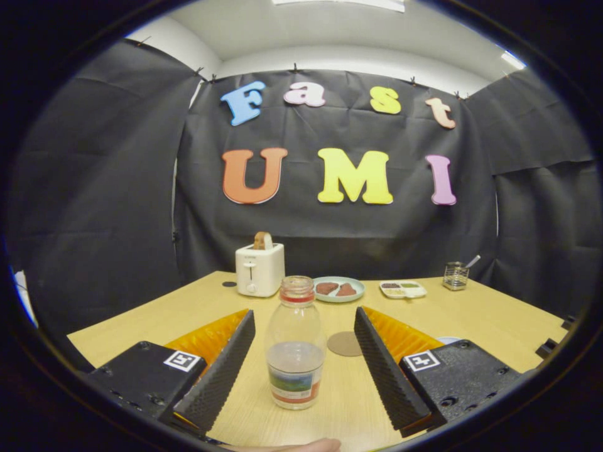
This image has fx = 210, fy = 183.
### which one closer to camera, the white toaster at (260, 270) or the round brown coaster at (345, 343)?
The round brown coaster.

### how far is the white toaster at (260, 270) from the plate at (338, 289) in real life
(Unit: millimeters)
Approximately 245 millimetres.

### The plate at (338, 289) — depth? (Unit: millimeters)
Approximately 592 millimetres.

### Estimate the distance from the camera to the small divided tray at (402, 289). (Unit: millimeters)
Approximately 579 millimetres.

### Which is the closer of the two, pixel (186, 231) or pixel (450, 299)?
Pixel (450, 299).

### Let me know the depth of pixel (419, 260). (Unit: millimeters)
Approximately 843 millimetres.

### How far away does pixel (159, 140) sit from the point where this was shot? (Unit: millimeters)
Approximately 766 millimetres.

